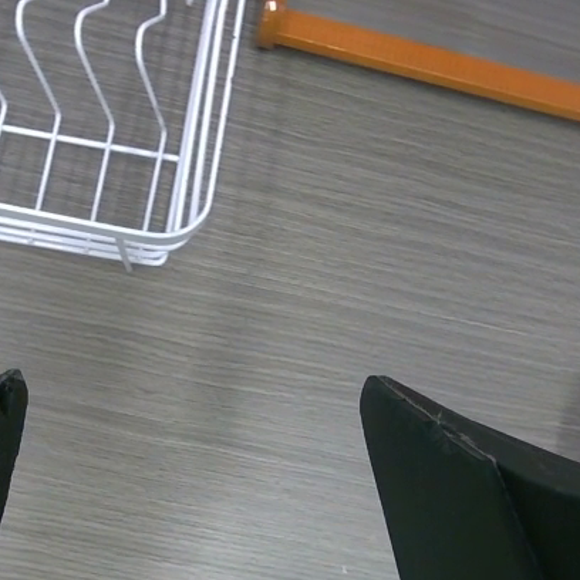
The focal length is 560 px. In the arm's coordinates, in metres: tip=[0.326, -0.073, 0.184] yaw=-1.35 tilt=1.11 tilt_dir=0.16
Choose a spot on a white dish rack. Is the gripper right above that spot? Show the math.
White dish rack: pixel (31, 111)
Where the gripper would land: (168, 423)
Error right in the image ≈ -0.084 m
Error up in the image ≈ 0.184 m
Image right, in the arm's axes = (cos(yaw), sin(yaw)) = (cos(-1.35), sin(-1.35)) = (0.219, -0.976)
Image up, in the arm's axes = (-sin(yaw), cos(yaw)) = (0.976, 0.219)
Move = error right × image right + error up × image up = -0.084 × (0.219, -0.976) + 0.184 × (0.976, 0.219) = (0.161, 0.122) m
New position = tip + move = (0.326, -0.073) + (0.161, 0.122) = (0.487, 0.049) m
Length of the move = √(0.161² + 0.122²) = 0.202 m
Lined up (within 0.02 m)? 0.202 ≥ 0.02, so no
